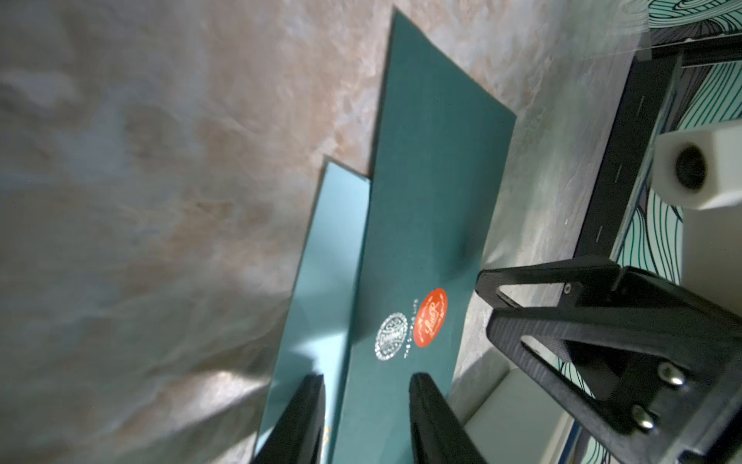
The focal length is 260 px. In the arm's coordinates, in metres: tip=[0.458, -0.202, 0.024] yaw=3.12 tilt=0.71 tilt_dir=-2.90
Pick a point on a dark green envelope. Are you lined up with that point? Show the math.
Dark green envelope: pixel (444, 124)
Spot straight below the gripper: (342, 359)
Offset right in the image ~ 0.054 m
Offset up in the image ~ 0.086 m
Image right, in the arm's axes = (cos(yaw), sin(yaw)) = (cos(3.12), sin(3.12)) = (-1.000, 0.022)
Image up, in the arm's axes = (-sin(yaw), cos(yaw)) = (-0.022, -1.000)
Move = offset right * image right + offset up * image up = 0.054 * (-1.000, 0.022) + 0.086 * (-0.022, -1.000) = (-0.056, -0.085) m
New position = tip + move = (0.458, -0.202) + (-0.056, -0.085) = (0.402, -0.287) m
Length of the move = sqrt((-0.056)**2 + (-0.085)**2) = 0.102 m
Lined up (within 0.02 m)? 0.102 >= 0.02, so no
